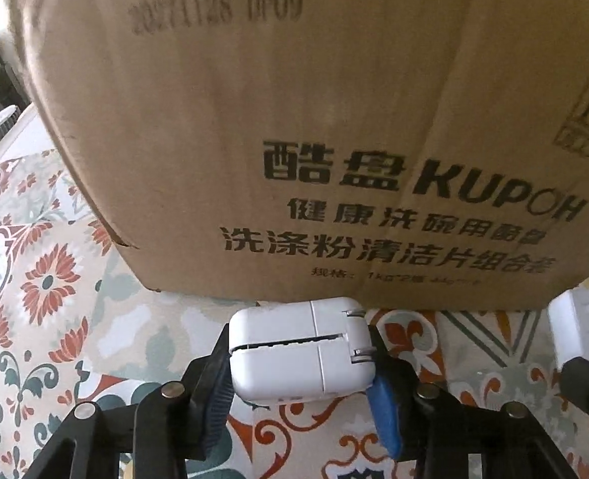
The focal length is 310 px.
How far away from the viewer does the big cardboard box located at (329, 103) sit in mm? Return JSON. -> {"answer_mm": 60}
the depth at the white plug adapter located at (300, 355) in mm? Return JSON. -> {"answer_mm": 86}
Which is at less depth: the surface at (510, 146) or the surface at (160, 304)? Return JSON. -> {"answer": "surface at (510, 146)"}
Say the depth of the surface at (114, 129). In mm, please. Return JSON. -> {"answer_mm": 66}
